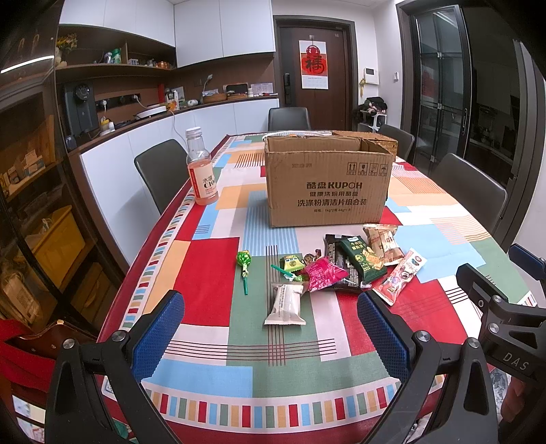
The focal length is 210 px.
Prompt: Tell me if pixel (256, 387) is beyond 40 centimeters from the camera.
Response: No.

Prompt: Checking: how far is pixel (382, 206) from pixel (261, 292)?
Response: The estimated distance from pixel (261, 292) to pixel (382, 206) is 28.4 centimeters.

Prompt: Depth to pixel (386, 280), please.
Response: Looking through the camera, pixel (386, 280) is about 27.3 centimeters away.

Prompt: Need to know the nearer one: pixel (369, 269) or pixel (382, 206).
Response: Of pixel (369, 269) and pixel (382, 206), the lower depth value goes to pixel (369, 269).

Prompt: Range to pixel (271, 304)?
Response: The distance from the camera to pixel (271, 304) is 27.6 centimeters.

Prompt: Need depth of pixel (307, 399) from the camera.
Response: The depth of pixel (307, 399) is 16.9 centimeters.

